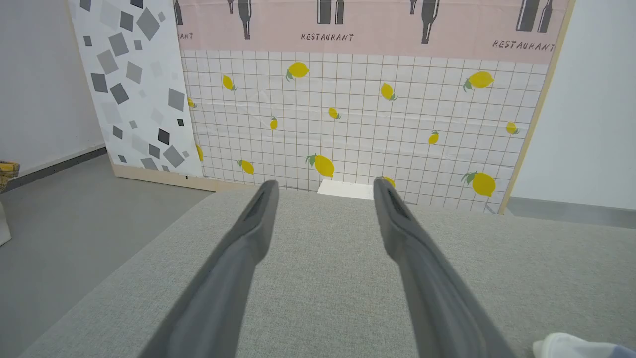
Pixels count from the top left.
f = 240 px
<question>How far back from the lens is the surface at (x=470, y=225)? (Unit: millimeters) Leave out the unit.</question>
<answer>375</answer>
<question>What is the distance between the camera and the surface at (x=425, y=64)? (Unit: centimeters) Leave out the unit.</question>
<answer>76.6</answer>
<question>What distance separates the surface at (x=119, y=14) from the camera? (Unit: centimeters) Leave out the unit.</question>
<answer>90.9</answer>
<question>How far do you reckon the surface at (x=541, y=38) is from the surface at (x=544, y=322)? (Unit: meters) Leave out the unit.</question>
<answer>0.822</answer>
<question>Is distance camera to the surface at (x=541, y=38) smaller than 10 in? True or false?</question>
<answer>False</answer>
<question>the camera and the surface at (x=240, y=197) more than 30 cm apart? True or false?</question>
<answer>True</answer>
